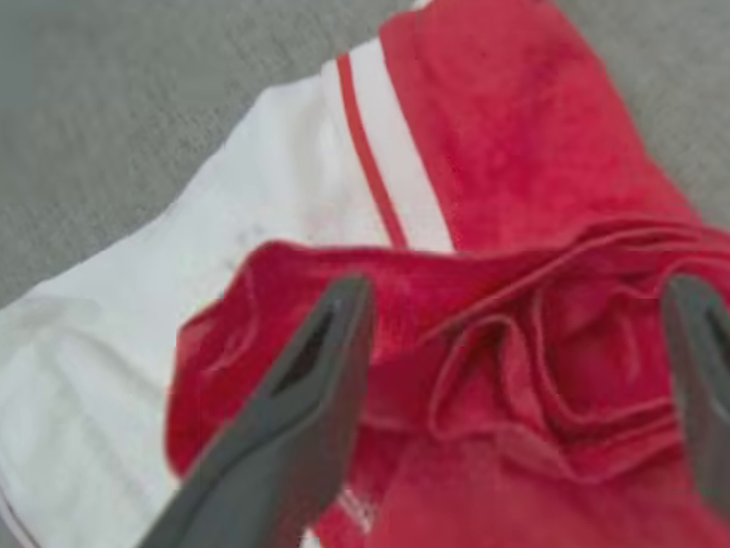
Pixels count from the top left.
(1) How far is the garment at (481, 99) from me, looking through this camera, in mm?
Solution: 170 mm
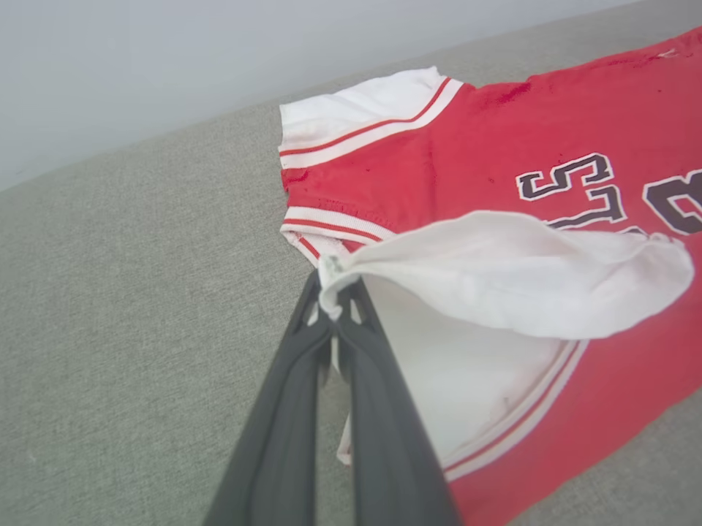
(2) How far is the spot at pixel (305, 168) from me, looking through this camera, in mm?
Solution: 263 mm
